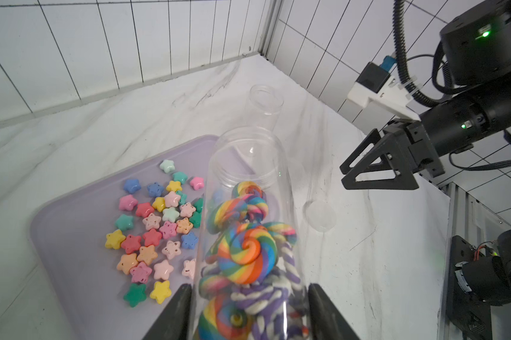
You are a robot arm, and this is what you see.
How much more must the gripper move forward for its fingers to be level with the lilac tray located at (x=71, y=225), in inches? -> about 5.6 inches
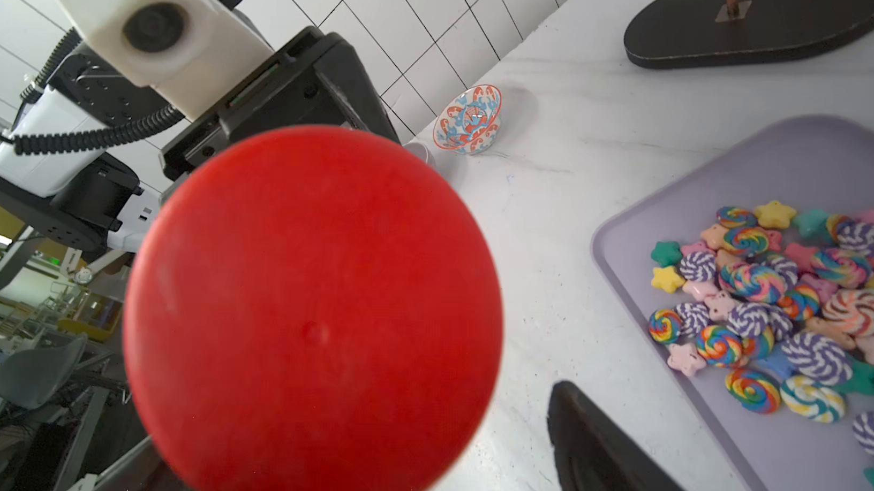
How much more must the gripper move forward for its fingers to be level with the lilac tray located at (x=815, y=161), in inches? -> about 8.8 inches
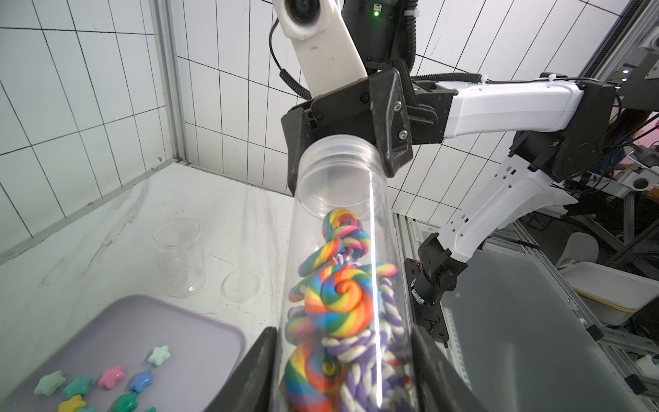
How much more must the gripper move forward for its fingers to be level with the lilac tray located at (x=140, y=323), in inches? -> about 6.9 inches
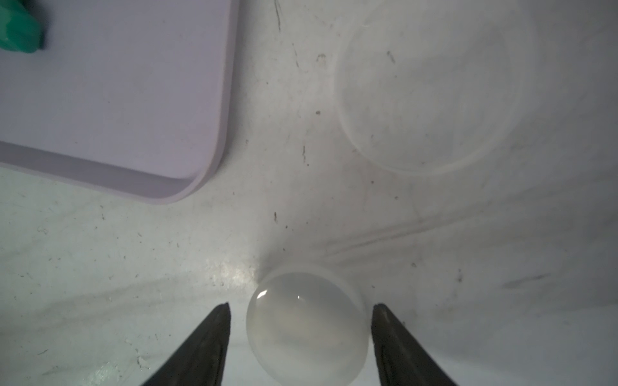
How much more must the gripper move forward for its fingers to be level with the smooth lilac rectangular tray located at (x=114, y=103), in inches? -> about 2.3 inches
